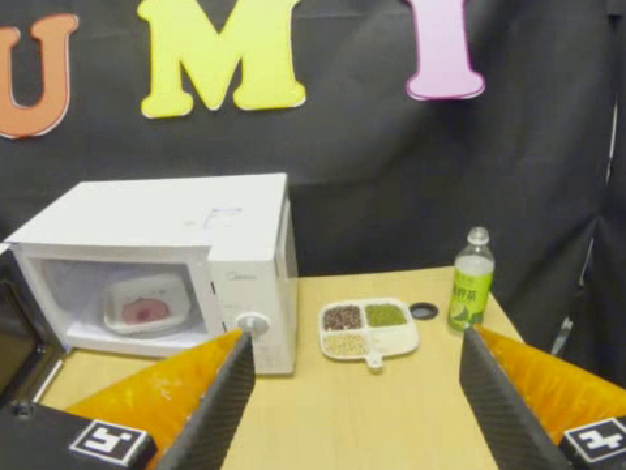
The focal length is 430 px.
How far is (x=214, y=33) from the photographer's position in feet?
2.382

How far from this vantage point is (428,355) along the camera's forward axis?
61.9 cm

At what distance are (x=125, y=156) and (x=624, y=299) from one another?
1.251m

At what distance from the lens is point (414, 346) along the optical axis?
63.0 centimetres

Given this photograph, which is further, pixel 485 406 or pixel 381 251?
pixel 381 251

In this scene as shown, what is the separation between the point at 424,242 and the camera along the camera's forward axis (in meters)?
0.929

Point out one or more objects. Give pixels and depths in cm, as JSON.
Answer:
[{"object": "dark cap", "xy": [423, 310], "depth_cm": 72.6}, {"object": "white microwave", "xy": [184, 225], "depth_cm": 55.5}, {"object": "green bottle", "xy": [471, 281], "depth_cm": 58.2}]

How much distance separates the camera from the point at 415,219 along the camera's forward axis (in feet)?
2.956

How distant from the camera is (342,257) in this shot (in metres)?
0.947

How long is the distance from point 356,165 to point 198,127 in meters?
0.343

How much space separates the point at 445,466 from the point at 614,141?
2.817 ft

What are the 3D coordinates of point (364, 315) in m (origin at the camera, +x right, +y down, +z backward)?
(0.088, 0.161, -0.712)

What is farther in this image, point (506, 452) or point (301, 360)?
point (301, 360)

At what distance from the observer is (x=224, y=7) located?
2.291ft

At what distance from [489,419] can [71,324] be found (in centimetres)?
70.7

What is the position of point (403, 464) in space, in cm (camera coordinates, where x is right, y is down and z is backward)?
(10.3, 32.8, -43.6)

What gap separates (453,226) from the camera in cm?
90.8
